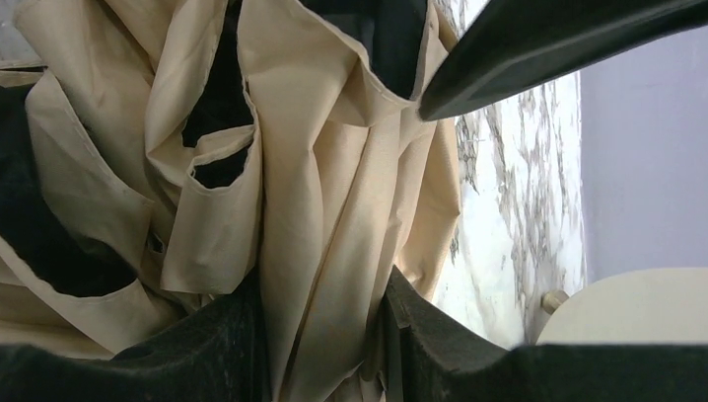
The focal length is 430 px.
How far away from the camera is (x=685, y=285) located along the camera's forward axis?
34.1 centimetres

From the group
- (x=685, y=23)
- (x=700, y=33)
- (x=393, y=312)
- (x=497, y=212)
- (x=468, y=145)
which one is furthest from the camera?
(x=700, y=33)

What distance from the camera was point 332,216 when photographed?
4.02 inches

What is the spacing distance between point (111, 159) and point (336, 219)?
0.056 m

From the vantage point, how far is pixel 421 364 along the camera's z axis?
0.196ft

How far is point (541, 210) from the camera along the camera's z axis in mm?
411

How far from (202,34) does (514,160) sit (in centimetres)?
30.5

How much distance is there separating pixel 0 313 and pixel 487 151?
0.956 feet

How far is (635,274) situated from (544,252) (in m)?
0.076

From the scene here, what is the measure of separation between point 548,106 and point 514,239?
15.4 centimetres

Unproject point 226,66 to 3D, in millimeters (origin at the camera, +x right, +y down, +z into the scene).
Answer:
(-33, -34, 110)

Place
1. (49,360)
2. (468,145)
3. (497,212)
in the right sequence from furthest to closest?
(497,212) → (468,145) → (49,360)

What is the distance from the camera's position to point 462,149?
0.942 feet

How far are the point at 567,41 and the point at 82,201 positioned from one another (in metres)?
0.104

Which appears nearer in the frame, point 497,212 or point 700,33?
point 497,212

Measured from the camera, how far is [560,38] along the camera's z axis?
64mm

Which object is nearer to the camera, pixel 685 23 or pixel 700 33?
pixel 685 23

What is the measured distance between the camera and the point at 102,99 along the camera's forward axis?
9.9 centimetres

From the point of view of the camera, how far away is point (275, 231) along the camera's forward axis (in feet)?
0.324

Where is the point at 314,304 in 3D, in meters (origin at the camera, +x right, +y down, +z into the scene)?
(-0.010, 0.026, 0.106)

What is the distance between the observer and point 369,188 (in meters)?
0.102

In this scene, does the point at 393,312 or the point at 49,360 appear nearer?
the point at 49,360

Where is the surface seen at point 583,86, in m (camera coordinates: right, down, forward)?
(0.282, -0.140, 0.534)
